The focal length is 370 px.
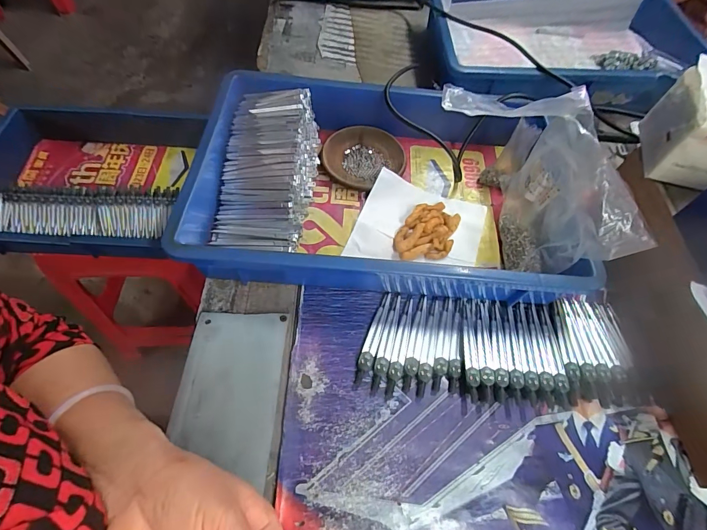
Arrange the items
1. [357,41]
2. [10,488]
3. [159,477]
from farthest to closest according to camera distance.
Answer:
[357,41]
[159,477]
[10,488]

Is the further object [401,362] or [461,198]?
[461,198]

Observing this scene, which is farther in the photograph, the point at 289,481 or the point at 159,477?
the point at 289,481

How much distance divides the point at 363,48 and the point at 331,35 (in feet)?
0.231

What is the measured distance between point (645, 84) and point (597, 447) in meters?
0.516

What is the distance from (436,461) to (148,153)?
0.714m

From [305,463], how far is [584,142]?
391 millimetres

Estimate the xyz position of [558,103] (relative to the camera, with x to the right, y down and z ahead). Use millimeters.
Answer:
(185, -146, 329)

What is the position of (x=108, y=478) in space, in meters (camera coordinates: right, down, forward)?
(-0.151, 0.131, 0.225)

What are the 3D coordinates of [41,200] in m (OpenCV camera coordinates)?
(-0.514, -0.107, 0.602)

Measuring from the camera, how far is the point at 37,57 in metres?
1.522

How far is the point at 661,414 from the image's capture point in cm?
36.7

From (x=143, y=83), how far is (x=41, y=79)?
479 mm

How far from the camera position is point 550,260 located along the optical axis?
0.400 metres

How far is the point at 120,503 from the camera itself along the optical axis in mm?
215

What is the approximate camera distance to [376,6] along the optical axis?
704 millimetres

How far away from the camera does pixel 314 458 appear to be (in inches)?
13.13

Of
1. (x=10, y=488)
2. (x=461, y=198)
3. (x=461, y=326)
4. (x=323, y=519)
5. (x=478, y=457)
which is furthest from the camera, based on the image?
(x=461, y=198)

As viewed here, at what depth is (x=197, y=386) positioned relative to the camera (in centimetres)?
35.5

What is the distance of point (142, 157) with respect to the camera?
69.7 centimetres

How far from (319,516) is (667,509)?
1.018 ft

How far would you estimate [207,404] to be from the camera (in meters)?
0.347

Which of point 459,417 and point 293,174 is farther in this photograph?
point 293,174
